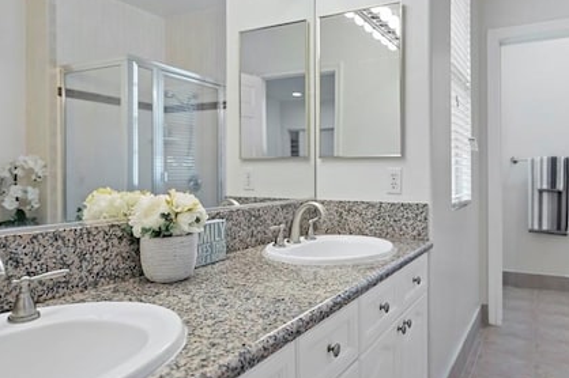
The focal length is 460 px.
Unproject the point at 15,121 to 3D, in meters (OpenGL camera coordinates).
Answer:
(-0.51, 0.12, -0.95)

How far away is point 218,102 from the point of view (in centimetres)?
161

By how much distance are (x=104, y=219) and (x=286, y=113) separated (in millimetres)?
1121

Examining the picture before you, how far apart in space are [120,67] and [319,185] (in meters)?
1.12

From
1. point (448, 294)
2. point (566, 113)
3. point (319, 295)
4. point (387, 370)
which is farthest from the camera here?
point (566, 113)

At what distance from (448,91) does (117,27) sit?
1.55 meters

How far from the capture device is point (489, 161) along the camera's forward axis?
3.12 metres

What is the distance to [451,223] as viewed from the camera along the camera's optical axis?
2.17 meters

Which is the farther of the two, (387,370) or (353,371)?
(387,370)

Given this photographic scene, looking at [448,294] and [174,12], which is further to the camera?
[448,294]

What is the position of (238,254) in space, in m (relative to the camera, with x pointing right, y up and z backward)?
(-0.15, -0.23, -1.57)

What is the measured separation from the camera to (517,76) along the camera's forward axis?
4.31m

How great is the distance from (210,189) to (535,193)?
11.9 feet

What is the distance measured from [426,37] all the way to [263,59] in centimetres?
67

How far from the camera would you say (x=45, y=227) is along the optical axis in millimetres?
1025

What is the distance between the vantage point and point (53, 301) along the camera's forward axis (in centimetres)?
99

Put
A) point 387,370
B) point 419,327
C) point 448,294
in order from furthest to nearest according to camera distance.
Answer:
point 448,294
point 419,327
point 387,370

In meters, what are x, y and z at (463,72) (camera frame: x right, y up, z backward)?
(1.02, 0.66, -2.57)

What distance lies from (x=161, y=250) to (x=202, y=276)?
157 millimetres

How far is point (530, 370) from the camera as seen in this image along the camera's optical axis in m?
2.31

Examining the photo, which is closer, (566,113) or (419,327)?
(419,327)

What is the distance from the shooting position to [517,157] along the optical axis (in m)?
4.32

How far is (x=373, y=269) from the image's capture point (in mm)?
1280
